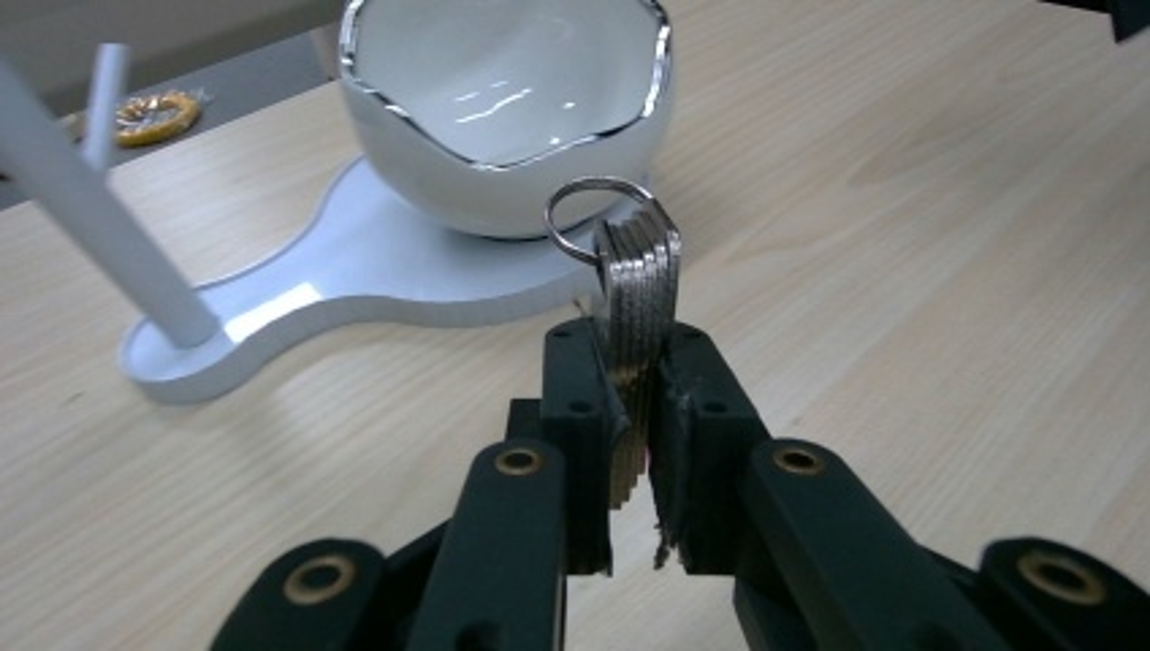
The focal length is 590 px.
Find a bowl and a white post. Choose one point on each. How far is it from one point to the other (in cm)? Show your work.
Bowl: at (508, 90), depth ≈ 28.5 cm
White post: at (42, 164), depth ≈ 17.8 cm
Offset in the image plane ≈ 14.6 cm
Depth offset = 28.5 − 17.8 = 10.7 cm
Distance = √(offset in the image plane² + depth offset²) = √(14.6² + 10.7²) = 18.1 cm
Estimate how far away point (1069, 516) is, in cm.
17.2
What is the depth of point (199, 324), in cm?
23.6
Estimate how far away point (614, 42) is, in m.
0.266
